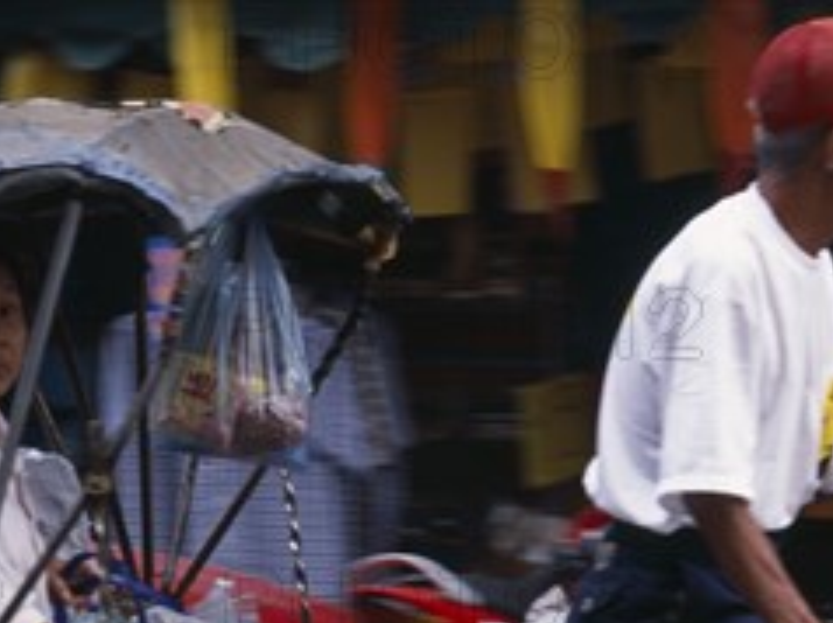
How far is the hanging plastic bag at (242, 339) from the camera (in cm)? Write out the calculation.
Edge pixels: (260, 219), (212, 456)
Real size ~ 34.5 cm
Size in the image = sqrt((260 - 212)**2 + (456 - 219)**2) = 242 px
Focal length ~ 6780 px
Depth = focal length * real size / size in the image = 6780 * 34.5 / 242 = 966.6 cm
